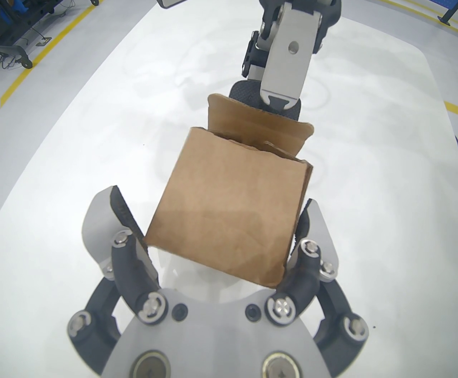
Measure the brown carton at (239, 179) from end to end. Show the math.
Physical size ≈ 9.7 cm
Edges: (210, 266), (262, 111)
Size in pixels = √((262 − 210)² + (266 − 111)²) = 163 px
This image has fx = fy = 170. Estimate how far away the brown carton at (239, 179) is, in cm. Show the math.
Distance = focal length × physical size ÷ size in pixels = 170 × 9.7 ÷ 163 = 10.1 cm
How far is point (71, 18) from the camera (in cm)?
140.0
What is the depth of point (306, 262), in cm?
7.6
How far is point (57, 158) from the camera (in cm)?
19.9
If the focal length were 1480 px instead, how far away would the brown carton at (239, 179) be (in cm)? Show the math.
Distance = focal length × physical size ÷ size in pixels = 1480 × 9.7 ÷ 163 = 88.1 cm
